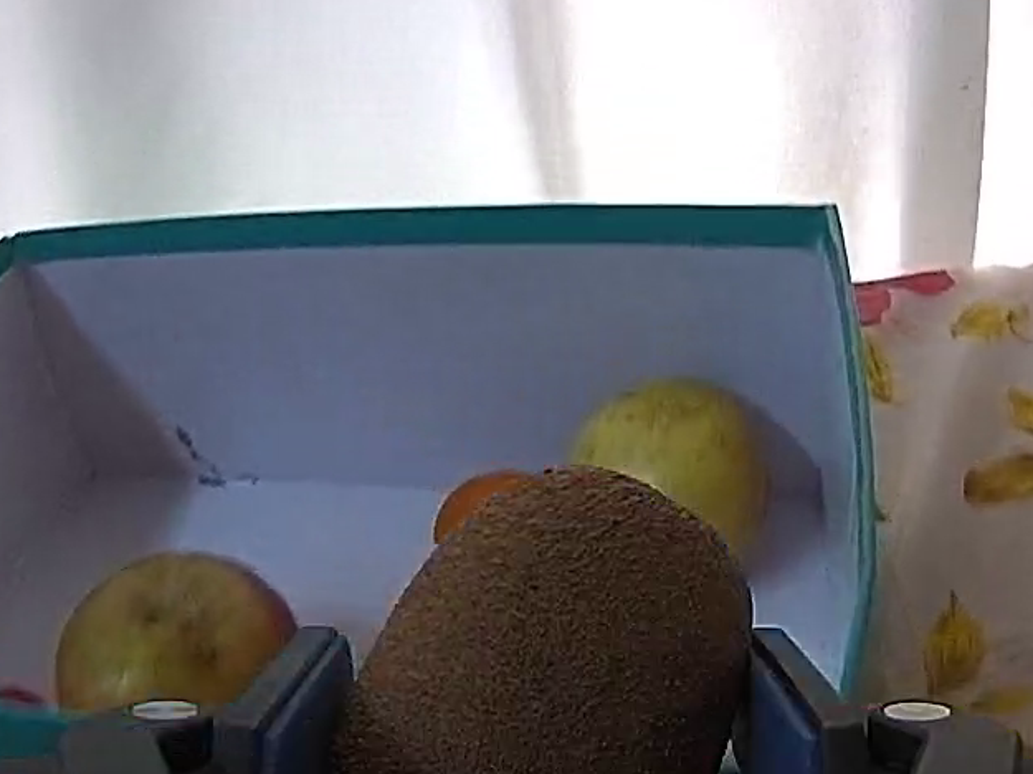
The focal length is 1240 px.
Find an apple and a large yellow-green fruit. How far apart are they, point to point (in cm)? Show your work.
Apple: pixel (172, 624), depth ≈ 30.7 cm
Large yellow-green fruit: pixel (686, 437), depth ≈ 35.3 cm
Difference across the image ≈ 14.6 cm
Depth difference = 35.3 − 30.7 = 4.6 cm
Total distance = √(difference across the image² + depth difference²) = √(14.6² + 4.6²) = 15.3 cm
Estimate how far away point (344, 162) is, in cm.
49.2
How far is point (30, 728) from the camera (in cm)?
21.6
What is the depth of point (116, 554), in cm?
42.3
